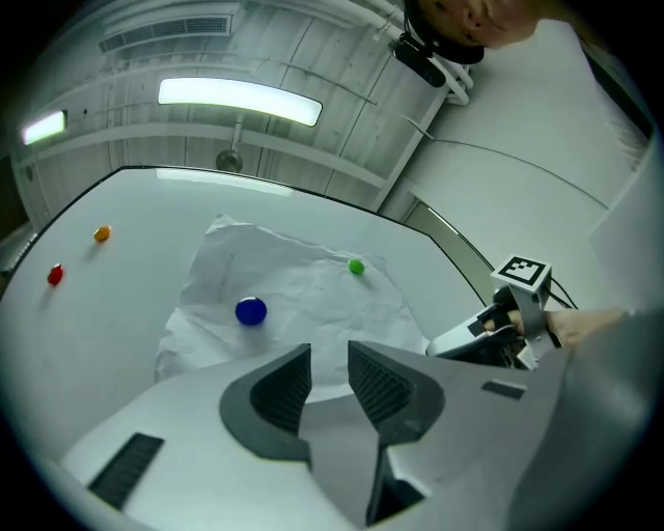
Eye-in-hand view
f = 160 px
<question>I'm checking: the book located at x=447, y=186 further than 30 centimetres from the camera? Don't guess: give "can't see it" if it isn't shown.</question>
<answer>can't see it</answer>
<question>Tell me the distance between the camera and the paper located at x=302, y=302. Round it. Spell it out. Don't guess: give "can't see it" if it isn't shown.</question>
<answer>seventeen centimetres</answer>
